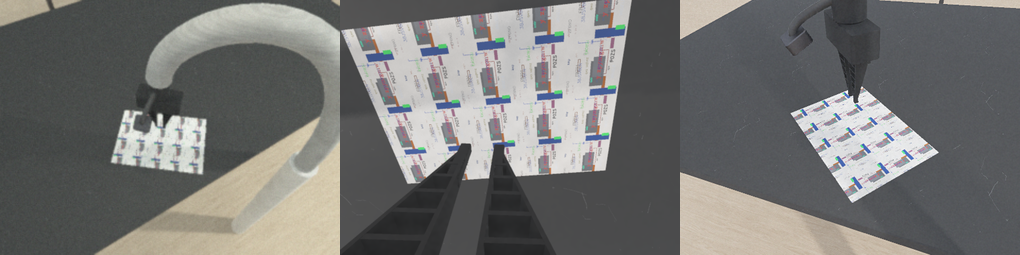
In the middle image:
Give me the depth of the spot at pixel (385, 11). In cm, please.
18.9 cm

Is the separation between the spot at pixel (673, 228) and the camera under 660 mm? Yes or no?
yes

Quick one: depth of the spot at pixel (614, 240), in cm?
34.0 cm

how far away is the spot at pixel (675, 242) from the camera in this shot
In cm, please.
34.0 cm

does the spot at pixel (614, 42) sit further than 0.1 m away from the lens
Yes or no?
yes

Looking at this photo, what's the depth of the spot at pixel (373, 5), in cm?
18.7 cm

